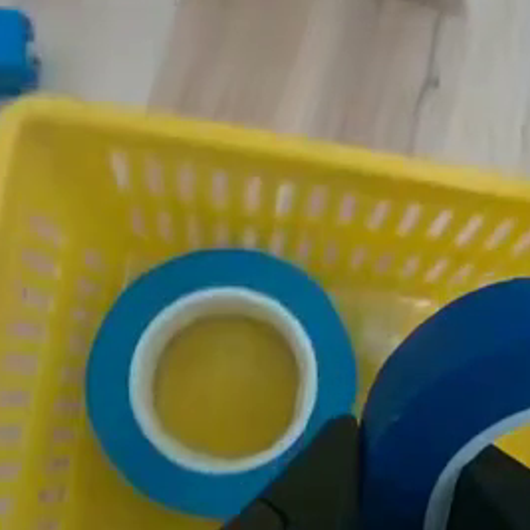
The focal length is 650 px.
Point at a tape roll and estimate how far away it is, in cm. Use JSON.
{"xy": [219, 282], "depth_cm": 15.0}
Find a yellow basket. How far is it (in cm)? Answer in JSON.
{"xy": [122, 189], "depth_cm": 13.7}
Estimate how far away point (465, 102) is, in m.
0.196
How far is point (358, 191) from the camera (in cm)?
13.5
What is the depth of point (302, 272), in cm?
15.3
